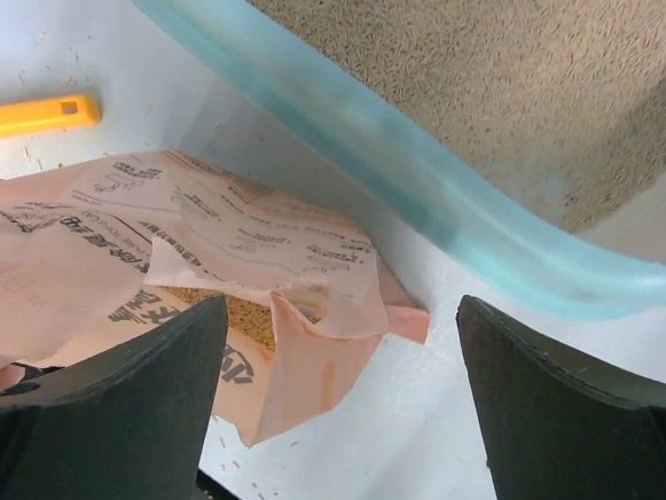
Report the depth value at the spot at column 658, row 278.
Answer:
17.9 centimetres
Report the depth value at the spot at column 562, row 84.
Answer:
32.1 centimetres
Report the depth value at the spot at column 452, row 141.
Answer:
34.2 centimetres
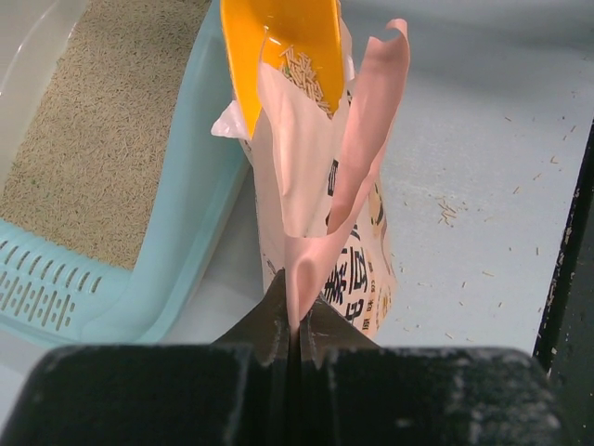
Report the depth value at the spot at column 19, row 412.
Answer:
3.2 centimetres
Report the depth value at the spot at column 36, row 283.
Answer:
32.3 centimetres
Report the depth value at the spot at column 530, row 85.
Answer:
38.5 centimetres
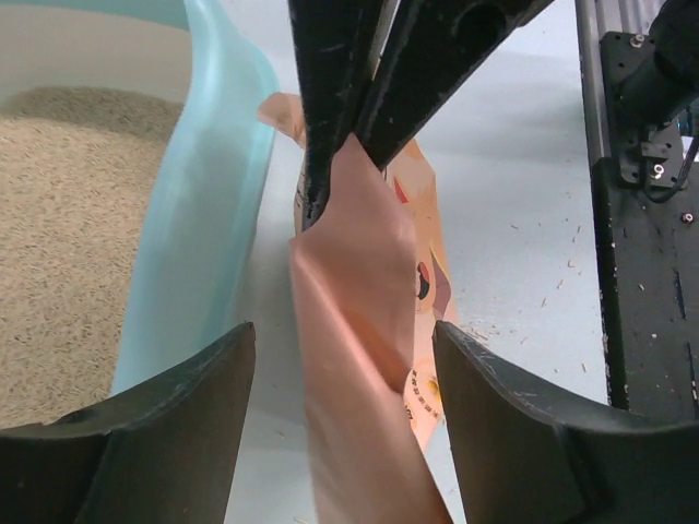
Report the depth value at the spot at column 589, row 357.
Answer:
38.1 centimetres
Report the depth value at the spot at column 524, row 353.
Answer:
37.9 centimetres
Report the depth value at the spot at column 552, row 108.
Answer:
46.0 centimetres
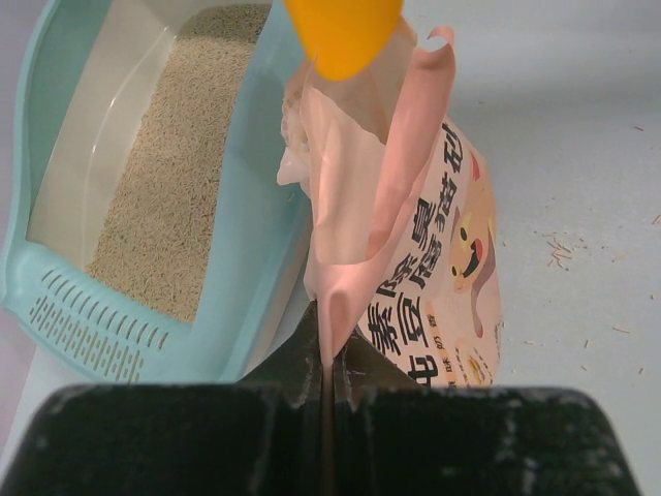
Report the depth value at the spot at column 46, row 134.
Answer:
42.6 centimetres
Report the depth value at the spot at column 475, row 94.
Answer:
38.1 centimetres
Report the depth value at the spot at column 552, row 72.
Answer:
36.0 centimetres
